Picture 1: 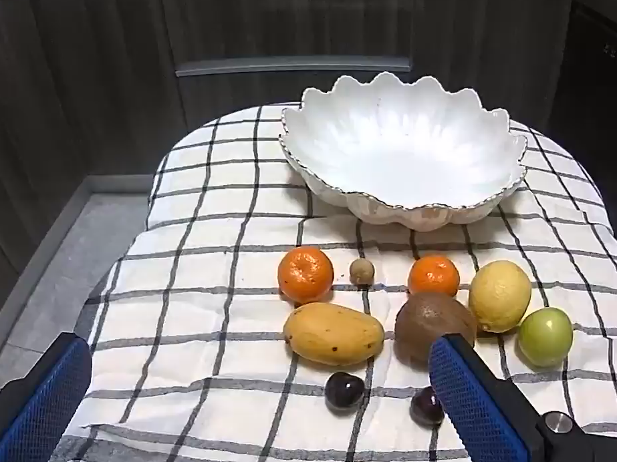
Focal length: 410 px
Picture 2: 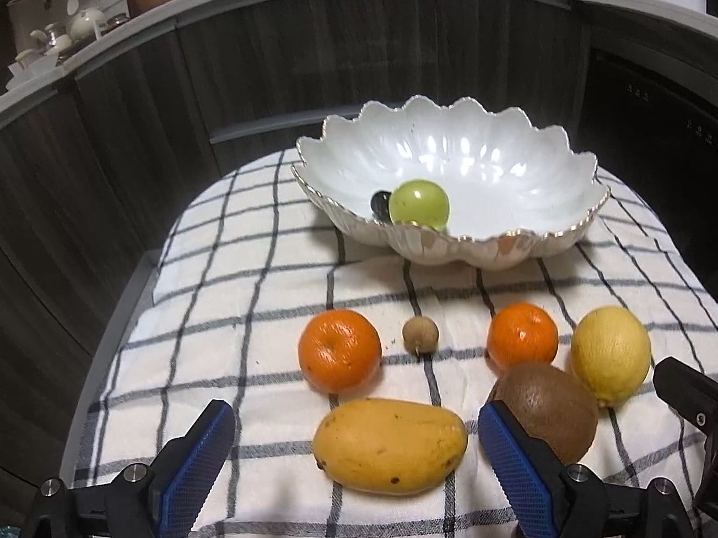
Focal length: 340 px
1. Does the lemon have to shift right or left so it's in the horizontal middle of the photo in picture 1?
Left
